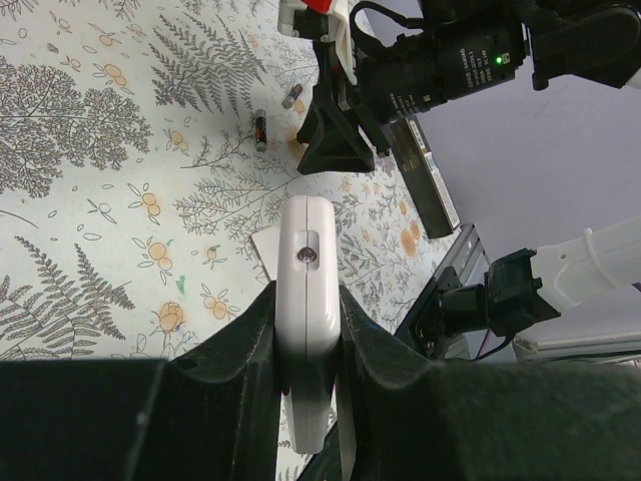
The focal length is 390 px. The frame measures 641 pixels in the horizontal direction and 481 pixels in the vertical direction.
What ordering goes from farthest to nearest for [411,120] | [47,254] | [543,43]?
[411,120]
[543,43]
[47,254]

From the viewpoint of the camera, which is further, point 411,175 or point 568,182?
point 568,182

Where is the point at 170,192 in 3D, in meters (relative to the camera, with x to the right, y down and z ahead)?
(-0.102, -0.037, 0.281)

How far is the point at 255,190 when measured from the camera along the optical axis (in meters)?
0.347

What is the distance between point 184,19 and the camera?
0.342m

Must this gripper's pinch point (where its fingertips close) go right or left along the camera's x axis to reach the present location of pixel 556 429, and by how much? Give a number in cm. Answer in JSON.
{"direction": "right", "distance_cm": 2.0}

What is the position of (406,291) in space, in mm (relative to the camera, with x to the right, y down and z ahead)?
(120, 60, 503)

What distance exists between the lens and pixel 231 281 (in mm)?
298

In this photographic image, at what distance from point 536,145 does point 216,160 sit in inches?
23.30

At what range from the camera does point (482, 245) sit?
796 mm

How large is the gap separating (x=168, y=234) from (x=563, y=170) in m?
0.674

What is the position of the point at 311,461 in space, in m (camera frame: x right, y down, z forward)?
(-0.001, 0.171, 0.308)

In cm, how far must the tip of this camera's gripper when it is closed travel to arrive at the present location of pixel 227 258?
16.6

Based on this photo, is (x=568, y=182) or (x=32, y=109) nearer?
(x=32, y=109)

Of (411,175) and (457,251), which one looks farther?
(457,251)

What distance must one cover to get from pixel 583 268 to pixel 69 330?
0.466 meters

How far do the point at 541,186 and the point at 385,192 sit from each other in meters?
0.347

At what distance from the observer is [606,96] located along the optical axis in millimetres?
602

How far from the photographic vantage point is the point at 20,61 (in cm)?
22.8

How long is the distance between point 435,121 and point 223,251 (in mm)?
581

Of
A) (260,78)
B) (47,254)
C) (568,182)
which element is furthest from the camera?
(568,182)

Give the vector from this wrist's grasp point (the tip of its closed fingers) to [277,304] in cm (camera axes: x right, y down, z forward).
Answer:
(-0.8, -0.3, -4.9)

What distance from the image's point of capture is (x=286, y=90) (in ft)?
1.414

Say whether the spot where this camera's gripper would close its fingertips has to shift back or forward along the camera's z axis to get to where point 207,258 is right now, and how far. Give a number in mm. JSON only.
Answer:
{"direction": "forward", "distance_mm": 139}

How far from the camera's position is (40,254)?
207mm

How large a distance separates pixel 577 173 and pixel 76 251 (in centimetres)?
74.0

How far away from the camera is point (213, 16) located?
0.372m
